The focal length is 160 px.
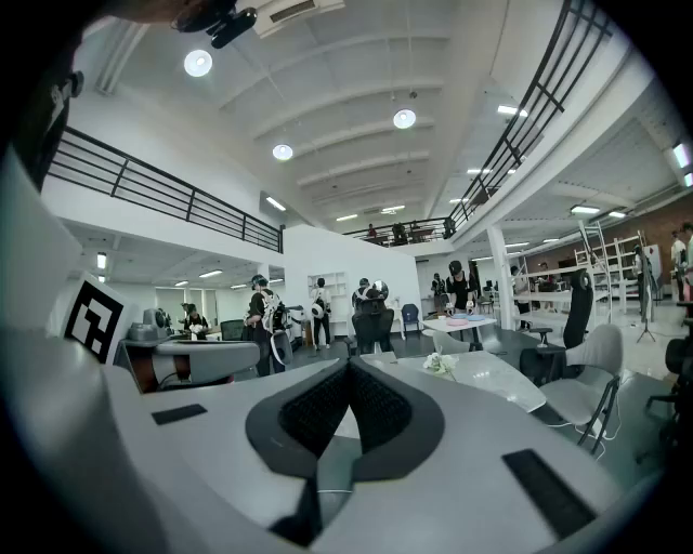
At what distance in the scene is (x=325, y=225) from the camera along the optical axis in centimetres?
851.4

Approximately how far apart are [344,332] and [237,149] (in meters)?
6.04

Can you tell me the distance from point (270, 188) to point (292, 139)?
5.988ft

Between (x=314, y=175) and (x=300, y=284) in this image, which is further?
(x=314, y=175)

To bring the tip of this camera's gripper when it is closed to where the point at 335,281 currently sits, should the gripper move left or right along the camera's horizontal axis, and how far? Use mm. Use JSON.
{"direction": "left", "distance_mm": 378}

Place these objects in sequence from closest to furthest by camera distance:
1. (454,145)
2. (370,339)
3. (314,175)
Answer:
(370,339) < (454,145) < (314,175)

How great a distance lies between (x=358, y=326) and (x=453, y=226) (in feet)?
20.20

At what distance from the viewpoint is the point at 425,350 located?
2970 mm

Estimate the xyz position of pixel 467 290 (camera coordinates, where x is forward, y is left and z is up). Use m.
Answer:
(2.035, -1.687, -0.205)

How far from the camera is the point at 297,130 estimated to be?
3959mm

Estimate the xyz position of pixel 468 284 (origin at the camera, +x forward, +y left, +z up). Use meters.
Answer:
(2.042, -1.710, -0.113)

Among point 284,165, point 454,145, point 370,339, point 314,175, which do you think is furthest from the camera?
point 314,175

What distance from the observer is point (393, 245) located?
612.6 centimetres

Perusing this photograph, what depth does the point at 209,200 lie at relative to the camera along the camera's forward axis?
2.89m

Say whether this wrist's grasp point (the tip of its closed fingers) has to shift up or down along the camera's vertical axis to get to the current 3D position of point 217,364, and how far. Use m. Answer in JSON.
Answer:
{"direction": "down", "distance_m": 0.028}

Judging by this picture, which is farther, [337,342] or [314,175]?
[314,175]

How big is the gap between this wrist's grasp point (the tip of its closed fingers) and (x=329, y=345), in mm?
4241

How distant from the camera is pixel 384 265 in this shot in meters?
4.38

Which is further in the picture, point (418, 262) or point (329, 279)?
point (418, 262)

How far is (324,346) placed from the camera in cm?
397.8

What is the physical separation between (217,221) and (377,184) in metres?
6.38

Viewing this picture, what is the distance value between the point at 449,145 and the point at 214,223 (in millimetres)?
7131

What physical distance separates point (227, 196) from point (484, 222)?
21.547 feet

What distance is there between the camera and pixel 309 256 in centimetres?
474.9

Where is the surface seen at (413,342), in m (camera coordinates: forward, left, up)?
(3.535, -1.500, -1.556)

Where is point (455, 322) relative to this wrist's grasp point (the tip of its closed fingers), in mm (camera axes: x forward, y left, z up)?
(1554, -1236, -489)

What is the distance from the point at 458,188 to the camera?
20.067 feet
